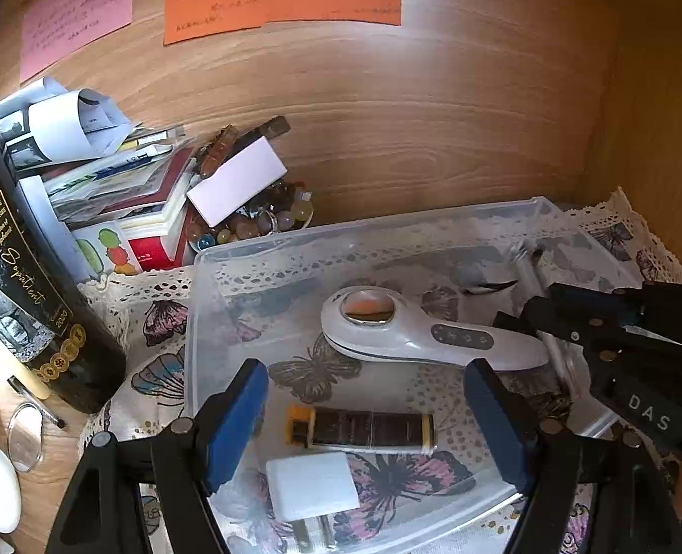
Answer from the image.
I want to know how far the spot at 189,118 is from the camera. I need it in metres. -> Roughly 0.227 m from the viewpoint.
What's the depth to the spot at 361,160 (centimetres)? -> About 29.4 cm.
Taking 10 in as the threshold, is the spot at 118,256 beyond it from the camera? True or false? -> false
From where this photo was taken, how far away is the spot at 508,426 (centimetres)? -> The depth is 6.9 cm.
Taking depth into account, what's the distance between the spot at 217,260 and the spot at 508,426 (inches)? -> Somewhere around 6.4 in.
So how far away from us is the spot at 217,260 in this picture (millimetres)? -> About 168 mm.
